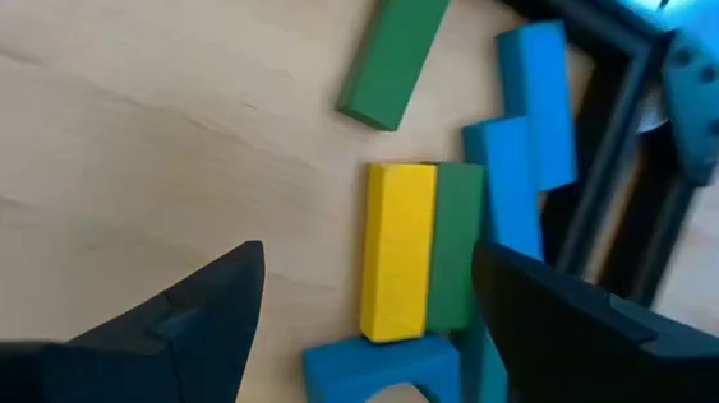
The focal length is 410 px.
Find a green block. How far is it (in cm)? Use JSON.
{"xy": [381, 83], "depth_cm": 16.7}
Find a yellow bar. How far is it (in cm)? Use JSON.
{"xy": [400, 183], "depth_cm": 17.2}
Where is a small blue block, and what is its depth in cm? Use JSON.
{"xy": [351, 367], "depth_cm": 17.2}
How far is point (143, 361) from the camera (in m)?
0.05
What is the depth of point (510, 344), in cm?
9.0
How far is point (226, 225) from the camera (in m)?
0.17
